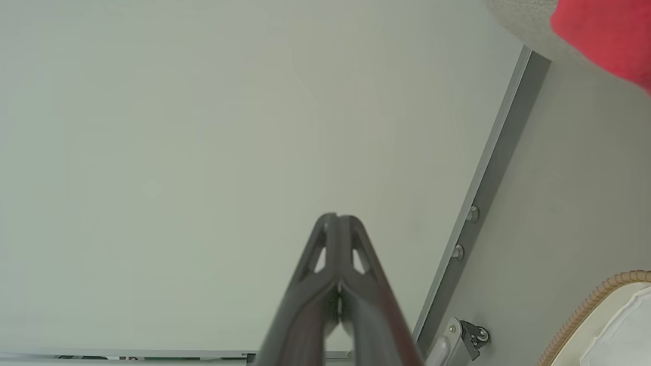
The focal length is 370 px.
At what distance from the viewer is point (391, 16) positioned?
588 millimetres

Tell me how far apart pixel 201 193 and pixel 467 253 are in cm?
61.4

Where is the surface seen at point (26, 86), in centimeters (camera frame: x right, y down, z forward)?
(-46.7, -15.2, 56.8)

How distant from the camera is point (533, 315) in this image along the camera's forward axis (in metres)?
0.647

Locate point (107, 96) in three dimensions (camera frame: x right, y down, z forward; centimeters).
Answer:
(-35.1, -13.9, 59.2)

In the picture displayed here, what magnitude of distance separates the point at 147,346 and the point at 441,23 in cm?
91.6

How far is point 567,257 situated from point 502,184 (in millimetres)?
215

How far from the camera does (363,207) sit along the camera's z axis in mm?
746

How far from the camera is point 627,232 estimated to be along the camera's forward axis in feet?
1.622

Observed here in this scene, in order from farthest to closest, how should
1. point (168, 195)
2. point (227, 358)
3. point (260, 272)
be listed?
point (227, 358) → point (260, 272) → point (168, 195)

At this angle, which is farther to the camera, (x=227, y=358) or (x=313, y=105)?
(x=227, y=358)

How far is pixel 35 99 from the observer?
1.900ft

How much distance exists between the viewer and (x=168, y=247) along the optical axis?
0.733 metres

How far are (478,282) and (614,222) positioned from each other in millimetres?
351

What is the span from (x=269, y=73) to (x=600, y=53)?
0.522 m

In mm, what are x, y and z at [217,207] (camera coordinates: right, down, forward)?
(-206, 47, 707)

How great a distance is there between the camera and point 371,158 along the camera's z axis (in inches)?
27.46

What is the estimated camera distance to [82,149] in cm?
62.4

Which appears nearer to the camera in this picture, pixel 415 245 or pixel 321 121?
pixel 321 121

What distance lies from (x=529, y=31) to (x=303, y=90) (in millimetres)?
389

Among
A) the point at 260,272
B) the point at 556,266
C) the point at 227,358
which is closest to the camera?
the point at 556,266

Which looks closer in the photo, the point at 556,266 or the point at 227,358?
the point at 556,266

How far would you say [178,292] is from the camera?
2.582 feet
